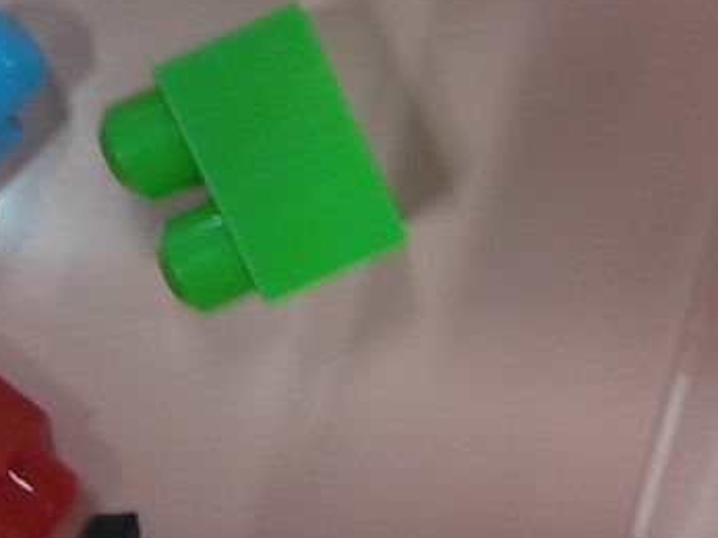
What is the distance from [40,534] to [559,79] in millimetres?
181

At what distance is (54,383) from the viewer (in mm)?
270

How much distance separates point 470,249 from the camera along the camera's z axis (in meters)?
0.262

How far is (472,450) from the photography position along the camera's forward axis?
0.272 meters

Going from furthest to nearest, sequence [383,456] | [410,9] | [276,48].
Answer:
[383,456] → [410,9] → [276,48]

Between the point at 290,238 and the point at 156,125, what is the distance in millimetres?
42

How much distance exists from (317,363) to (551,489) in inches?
2.92

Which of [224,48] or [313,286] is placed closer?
[224,48]

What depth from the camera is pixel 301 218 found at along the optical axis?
226 mm

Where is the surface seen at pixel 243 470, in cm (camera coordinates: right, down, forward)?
(-3.2, 5.6, 27.3)

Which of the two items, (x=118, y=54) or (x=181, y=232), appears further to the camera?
(x=118, y=54)

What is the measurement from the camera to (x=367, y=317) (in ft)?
0.871

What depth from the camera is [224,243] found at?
227 mm

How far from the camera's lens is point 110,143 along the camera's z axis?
22.7 cm

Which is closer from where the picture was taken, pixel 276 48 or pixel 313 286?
pixel 276 48

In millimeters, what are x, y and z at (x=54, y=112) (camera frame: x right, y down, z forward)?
(-82, -42, 256)

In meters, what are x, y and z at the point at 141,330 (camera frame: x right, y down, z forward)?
(-0.060, 0.017, 0.267)

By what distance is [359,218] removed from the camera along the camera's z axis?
0.226m

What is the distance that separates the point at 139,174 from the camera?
23.1 cm

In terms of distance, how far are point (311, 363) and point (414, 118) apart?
2.86 inches

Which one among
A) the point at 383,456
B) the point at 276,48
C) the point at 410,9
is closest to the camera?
the point at 276,48

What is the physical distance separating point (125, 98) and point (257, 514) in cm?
12.2

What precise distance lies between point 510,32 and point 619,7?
30 mm
